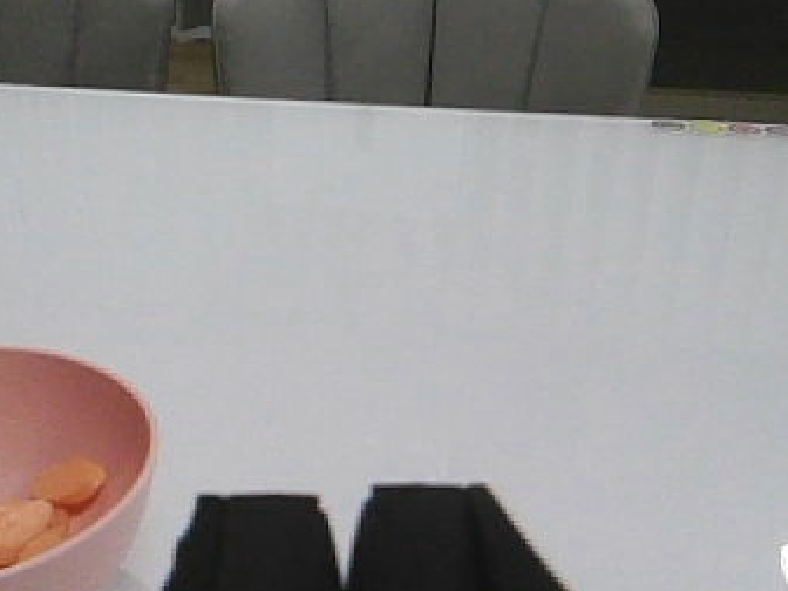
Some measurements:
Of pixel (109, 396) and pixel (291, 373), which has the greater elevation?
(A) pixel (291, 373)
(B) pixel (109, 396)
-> B
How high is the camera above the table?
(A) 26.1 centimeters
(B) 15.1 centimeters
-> A
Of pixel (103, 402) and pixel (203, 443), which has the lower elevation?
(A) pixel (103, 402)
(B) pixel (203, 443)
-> B
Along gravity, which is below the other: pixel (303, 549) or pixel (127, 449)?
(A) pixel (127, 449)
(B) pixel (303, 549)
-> A
